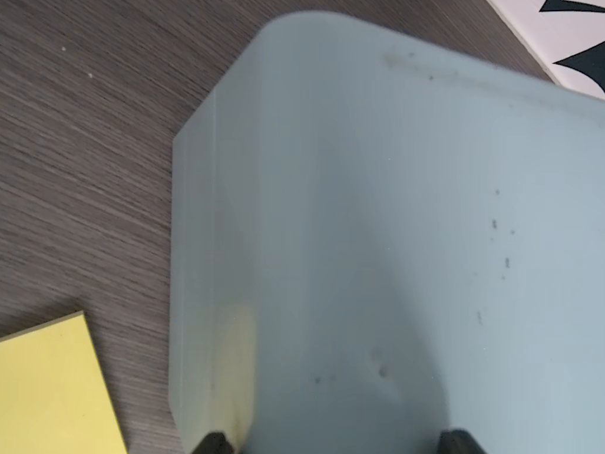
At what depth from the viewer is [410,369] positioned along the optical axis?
8.4 centimetres

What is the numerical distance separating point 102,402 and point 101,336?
1.19 inches

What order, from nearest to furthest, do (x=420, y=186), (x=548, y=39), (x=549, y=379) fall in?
(x=420, y=186) < (x=549, y=379) < (x=548, y=39)

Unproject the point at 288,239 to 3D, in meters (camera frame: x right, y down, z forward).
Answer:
(-0.002, 0.002, 0.075)

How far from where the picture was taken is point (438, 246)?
0.290ft

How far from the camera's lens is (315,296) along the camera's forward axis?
0.07m

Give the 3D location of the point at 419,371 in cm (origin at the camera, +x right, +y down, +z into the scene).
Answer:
(2.6, 3.0, 8.5)

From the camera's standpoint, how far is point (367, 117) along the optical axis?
82 mm

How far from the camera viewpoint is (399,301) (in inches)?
3.28

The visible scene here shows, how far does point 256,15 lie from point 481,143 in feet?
0.64

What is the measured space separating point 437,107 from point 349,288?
4.5cm

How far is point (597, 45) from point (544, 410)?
0.39 meters

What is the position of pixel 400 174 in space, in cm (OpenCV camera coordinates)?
(2.1, -1.1, 8.5)

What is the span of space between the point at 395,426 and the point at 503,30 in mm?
376

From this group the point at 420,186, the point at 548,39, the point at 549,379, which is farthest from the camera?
the point at 548,39

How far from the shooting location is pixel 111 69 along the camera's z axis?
0.694 feet

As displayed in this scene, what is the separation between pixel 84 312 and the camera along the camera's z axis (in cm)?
20.7

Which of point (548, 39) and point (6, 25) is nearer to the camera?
point (6, 25)

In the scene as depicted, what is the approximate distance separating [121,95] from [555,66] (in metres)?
0.41

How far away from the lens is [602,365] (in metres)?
0.12

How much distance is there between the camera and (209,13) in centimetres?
23.3

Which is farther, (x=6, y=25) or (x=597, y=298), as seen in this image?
(x=6, y=25)

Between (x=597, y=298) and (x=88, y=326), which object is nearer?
(x=597, y=298)
